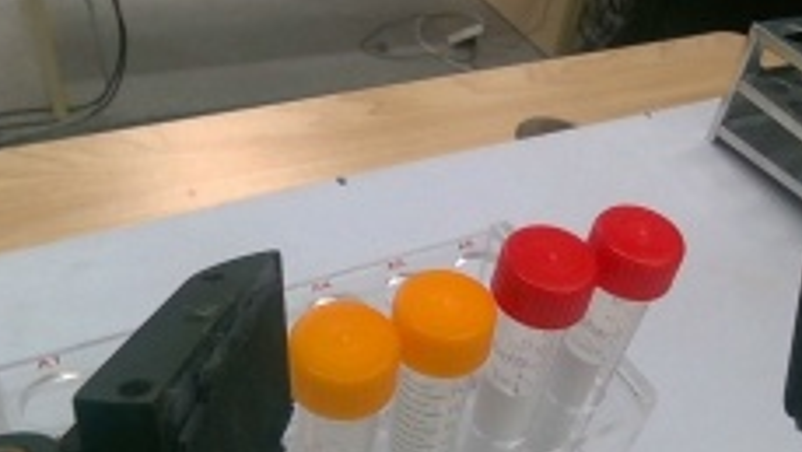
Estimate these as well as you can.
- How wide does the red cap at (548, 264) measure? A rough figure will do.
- 2 centimetres
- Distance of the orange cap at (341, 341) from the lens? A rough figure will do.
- 14 centimetres
